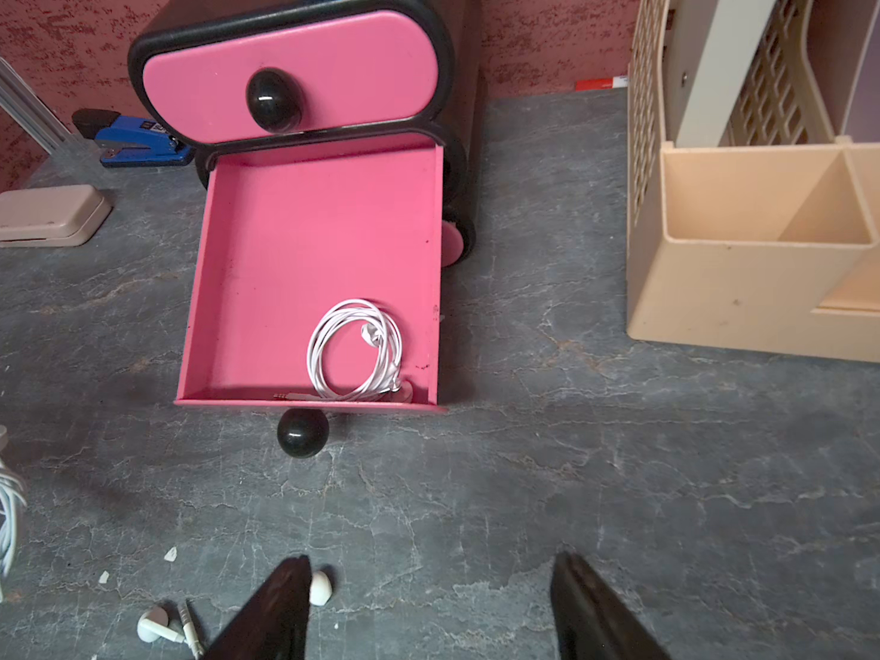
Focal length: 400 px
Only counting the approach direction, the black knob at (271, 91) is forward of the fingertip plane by 18.5 cm.
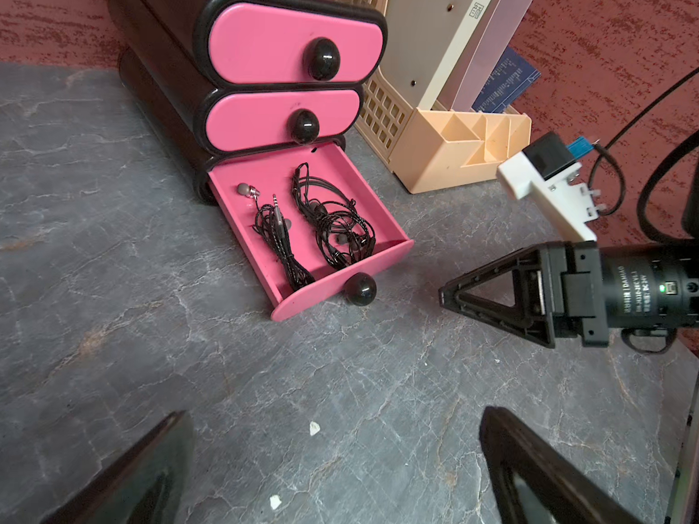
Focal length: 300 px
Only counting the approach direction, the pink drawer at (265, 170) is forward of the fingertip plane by 29.8 cm.
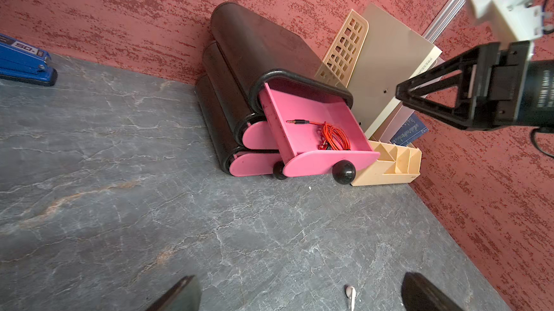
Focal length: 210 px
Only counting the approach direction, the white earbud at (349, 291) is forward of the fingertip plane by 14.3 cm.
